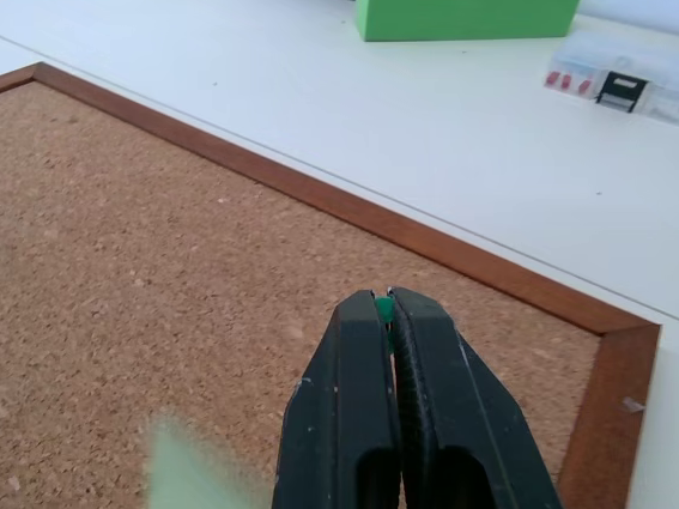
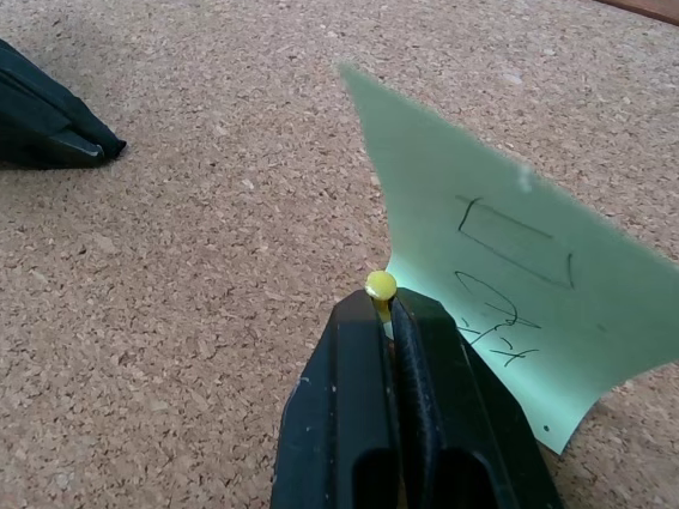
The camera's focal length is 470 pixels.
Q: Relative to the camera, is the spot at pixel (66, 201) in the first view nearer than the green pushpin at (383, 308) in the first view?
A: No
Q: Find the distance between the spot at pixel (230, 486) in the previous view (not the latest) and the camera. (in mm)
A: Roughly 133 mm from the viewpoint.
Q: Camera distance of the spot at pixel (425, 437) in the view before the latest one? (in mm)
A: 61 mm from the camera.
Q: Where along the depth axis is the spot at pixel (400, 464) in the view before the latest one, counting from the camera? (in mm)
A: 60 mm or so.
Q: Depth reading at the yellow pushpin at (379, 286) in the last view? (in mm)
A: Looks like 96 mm.
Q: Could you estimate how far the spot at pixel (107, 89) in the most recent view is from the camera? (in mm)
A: That's 164 mm.
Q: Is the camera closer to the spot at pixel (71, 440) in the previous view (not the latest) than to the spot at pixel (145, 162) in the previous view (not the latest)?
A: Yes
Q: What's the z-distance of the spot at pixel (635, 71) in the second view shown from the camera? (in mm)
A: It's about 158 mm away.
